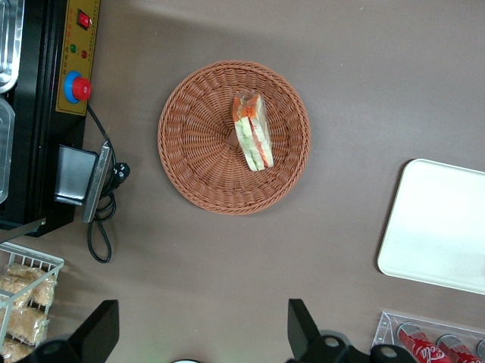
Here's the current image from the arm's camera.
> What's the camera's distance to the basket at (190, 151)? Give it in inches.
About 23.7 in.
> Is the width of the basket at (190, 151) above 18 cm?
Yep.
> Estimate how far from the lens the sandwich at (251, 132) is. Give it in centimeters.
About 50.1 cm.
